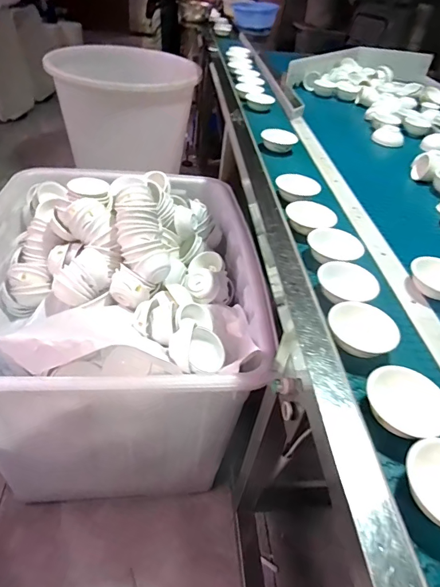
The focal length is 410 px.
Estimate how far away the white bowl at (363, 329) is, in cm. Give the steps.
Edges: (330, 329), (399, 329)
Actual size ≈ 11.4 cm
Size in pixels = 399 - 330 = 69 px
Distance from the camera = focal length * actual size / size in pixels = 410 * 11.4 / 69 = 67.7 cm
